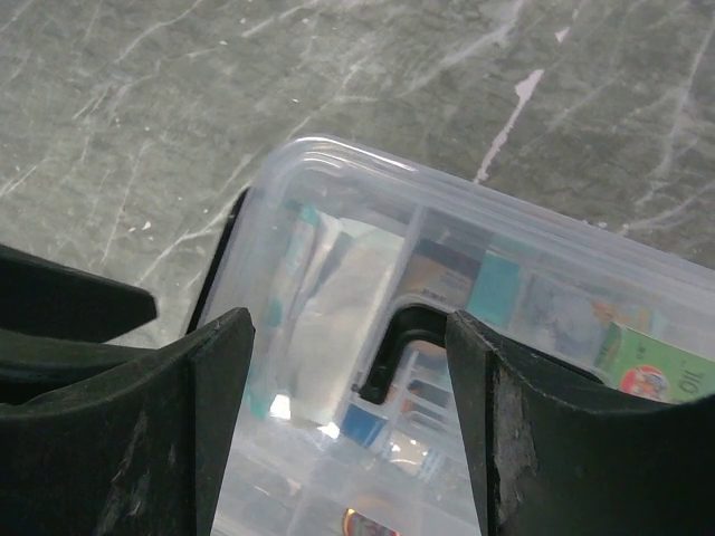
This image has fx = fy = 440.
Input: Guess how far point column 75, row 94 is from the lens. Reply in plain English.
Output: 33.5 cm or so.
Input: Guess how far point column 479, row 126 is from the lens. Reply in plain English.
Output: 27.8 cm or so.
Input: Guess how far point column 153, row 107 is from the lens. Reply in plain English.
Output: 32.2 cm or so.
Input: Guess how far point column 160, row 227 is from the lens. Reply in plain English.
Output: 32.2 cm or so.
Input: Guess how far point column 272, row 370 is from the lens. Reply in plain English.
Output: 17.1 cm or so.
Input: Guess how far point column 293, row 289 is from the lens. Reply in plain English.
Output: 17.1 cm or so.
Input: Estimate depth: point column 550, row 375. Reply in plain English.
Output: 8.7 cm.
Input: Between point column 153, row 107 and point column 75, row 94, how far is it? Reply in plain English.
Output: Approximately 7.0 cm.
